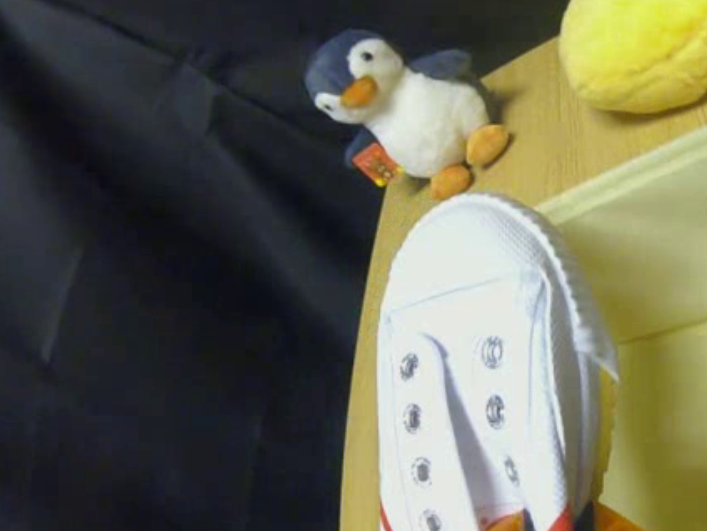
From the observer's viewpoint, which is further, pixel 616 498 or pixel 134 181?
pixel 134 181

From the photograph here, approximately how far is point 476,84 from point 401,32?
0.31 metres

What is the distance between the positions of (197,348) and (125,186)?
345 mm

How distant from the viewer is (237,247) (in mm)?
997

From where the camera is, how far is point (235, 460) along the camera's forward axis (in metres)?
0.82

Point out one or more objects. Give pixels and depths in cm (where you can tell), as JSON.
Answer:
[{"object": "white canvas shoe", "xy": [474, 368]}, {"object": "plush penguin", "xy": [406, 111], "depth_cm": 52.2}, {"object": "yellow round plush", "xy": [657, 27], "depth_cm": 30.8}]

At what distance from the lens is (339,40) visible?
1.650ft

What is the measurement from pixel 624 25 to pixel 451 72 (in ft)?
0.68

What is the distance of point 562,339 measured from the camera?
127 millimetres

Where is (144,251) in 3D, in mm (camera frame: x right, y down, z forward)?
(-364, -30, 892)

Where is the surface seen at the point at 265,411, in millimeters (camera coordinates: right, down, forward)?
(-160, 270, 891)

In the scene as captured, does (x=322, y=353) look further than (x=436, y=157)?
Yes

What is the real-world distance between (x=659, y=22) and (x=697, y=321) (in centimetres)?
24.3

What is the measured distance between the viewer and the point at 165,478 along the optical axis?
29.73 inches

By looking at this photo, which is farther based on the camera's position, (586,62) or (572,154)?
(572,154)

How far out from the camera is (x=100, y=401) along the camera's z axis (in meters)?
0.77

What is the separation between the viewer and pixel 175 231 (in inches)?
37.28

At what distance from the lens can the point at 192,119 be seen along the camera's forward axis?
3.064 ft
